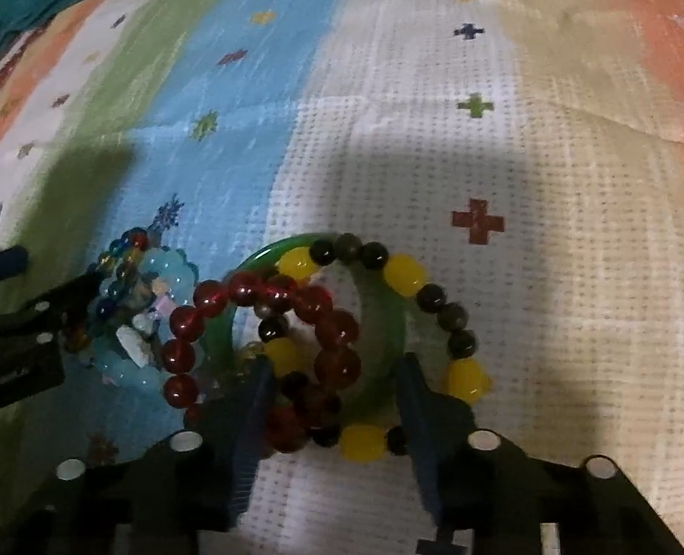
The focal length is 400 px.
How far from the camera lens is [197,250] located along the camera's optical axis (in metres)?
0.163

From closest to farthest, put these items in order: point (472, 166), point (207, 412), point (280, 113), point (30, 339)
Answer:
1. point (207, 412)
2. point (30, 339)
3. point (472, 166)
4. point (280, 113)

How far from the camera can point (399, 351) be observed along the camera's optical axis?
12.7 cm

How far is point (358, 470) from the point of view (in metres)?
0.117

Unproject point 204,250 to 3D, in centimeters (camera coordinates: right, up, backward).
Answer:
(-5.9, 1.1, -16.2)

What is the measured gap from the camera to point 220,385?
136 mm

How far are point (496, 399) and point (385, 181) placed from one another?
91mm

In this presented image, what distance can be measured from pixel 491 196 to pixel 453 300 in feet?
0.144

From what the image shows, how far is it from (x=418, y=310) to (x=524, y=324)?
3.7cm

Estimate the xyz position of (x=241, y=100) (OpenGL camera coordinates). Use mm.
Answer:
(-54, 96, -195)

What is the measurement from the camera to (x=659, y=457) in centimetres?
9.3

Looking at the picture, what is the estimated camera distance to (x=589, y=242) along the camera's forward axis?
0.412 feet

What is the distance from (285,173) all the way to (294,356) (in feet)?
0.262

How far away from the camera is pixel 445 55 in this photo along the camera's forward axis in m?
0.174

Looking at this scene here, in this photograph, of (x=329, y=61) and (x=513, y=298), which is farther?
(x=329, y=61)

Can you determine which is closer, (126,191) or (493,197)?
(493,197)

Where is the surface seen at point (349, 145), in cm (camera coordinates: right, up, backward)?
(0.3, 5.6, -16.4)

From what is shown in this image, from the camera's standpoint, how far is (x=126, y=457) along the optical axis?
0.134 m

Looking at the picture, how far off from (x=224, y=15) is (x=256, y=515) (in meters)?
0.316

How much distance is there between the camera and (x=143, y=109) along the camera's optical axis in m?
0.218

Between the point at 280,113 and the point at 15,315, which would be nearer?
the point at 15,315

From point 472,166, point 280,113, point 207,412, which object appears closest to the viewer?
point 207,412

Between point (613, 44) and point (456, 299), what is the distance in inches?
7.45
